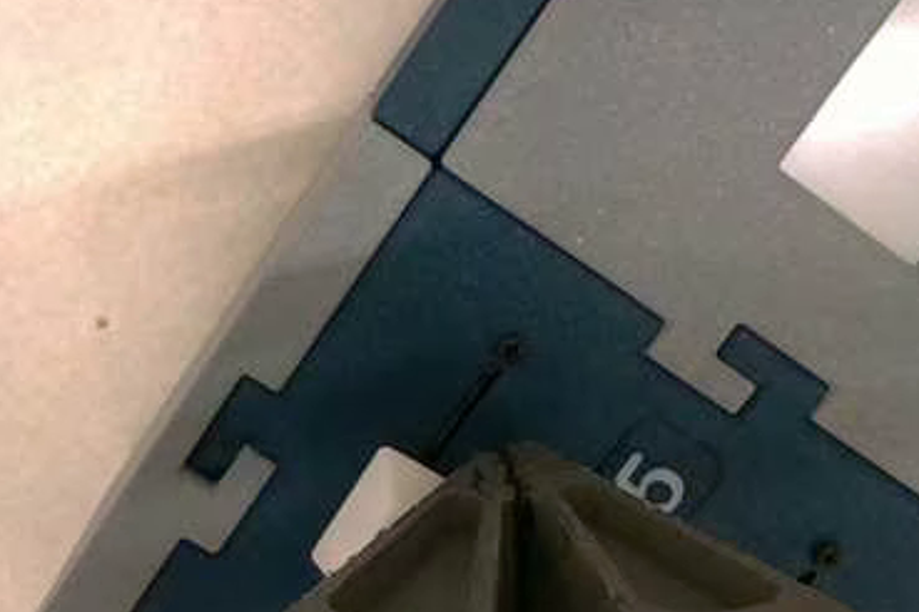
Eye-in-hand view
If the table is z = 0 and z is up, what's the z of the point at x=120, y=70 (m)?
0.000 m
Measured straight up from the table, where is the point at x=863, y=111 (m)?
0.087 m
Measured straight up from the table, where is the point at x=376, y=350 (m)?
0.088 m
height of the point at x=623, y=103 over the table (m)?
0.087 m
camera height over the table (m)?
0.226 m
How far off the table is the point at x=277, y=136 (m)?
0.000 m
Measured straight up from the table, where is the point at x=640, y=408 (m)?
0.088 m
